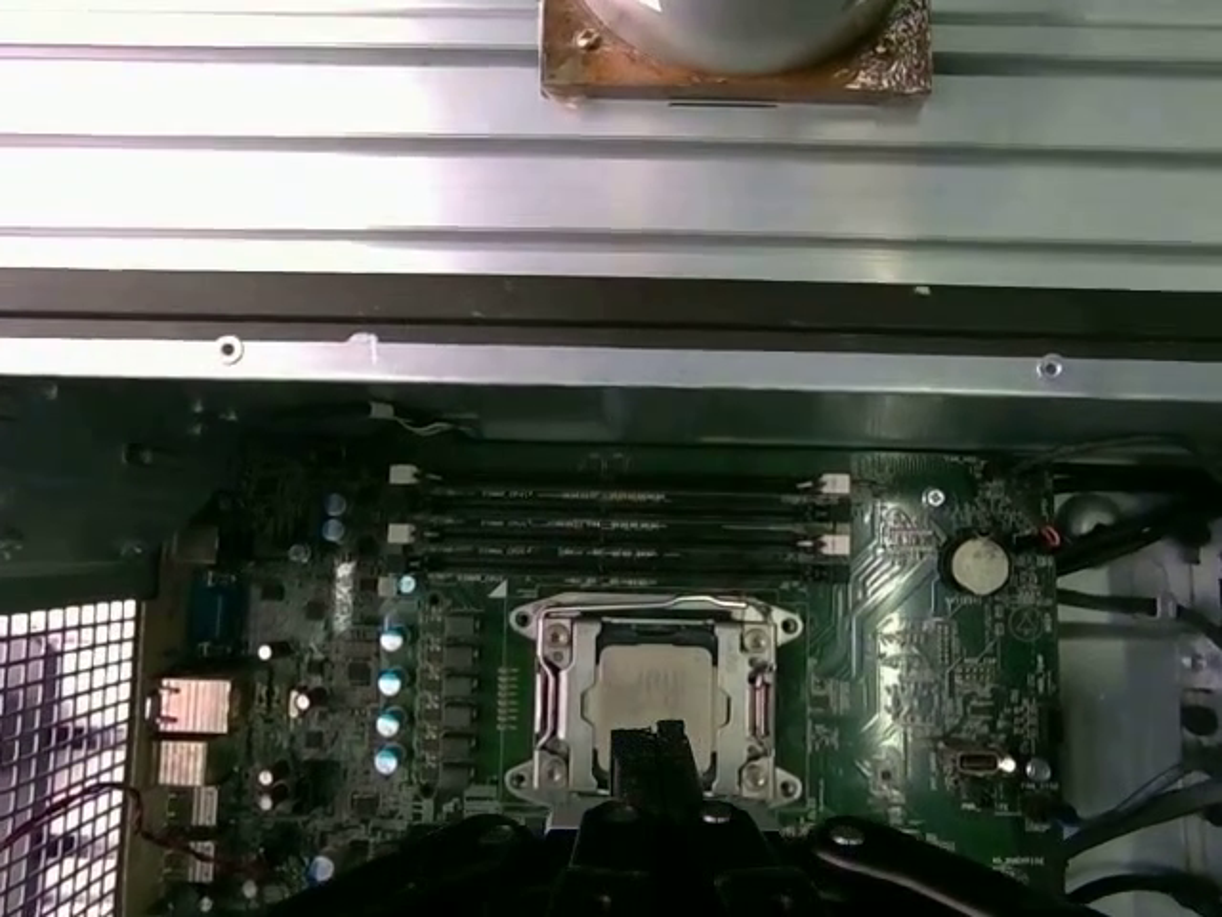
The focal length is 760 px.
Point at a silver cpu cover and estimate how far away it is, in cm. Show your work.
Location: (621, 660)
Edge pixels: (535, 699), (774, 699)
Size in the image = 774 − 535 = 239 px
Physical size ≈ 8.2 cm
Depth = focal length × physical size ÷ size in the image = 760 × 8.2 ÷ 239 = 26.1 cm
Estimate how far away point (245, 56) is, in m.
0.311
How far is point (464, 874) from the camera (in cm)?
9.7
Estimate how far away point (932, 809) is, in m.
0.262
